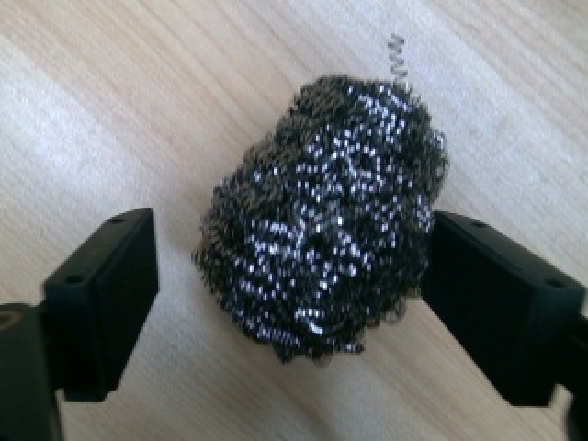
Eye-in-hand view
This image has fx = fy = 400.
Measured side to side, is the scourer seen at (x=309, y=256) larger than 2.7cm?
Yes.

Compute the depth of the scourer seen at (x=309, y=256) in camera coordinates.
8.1cm.

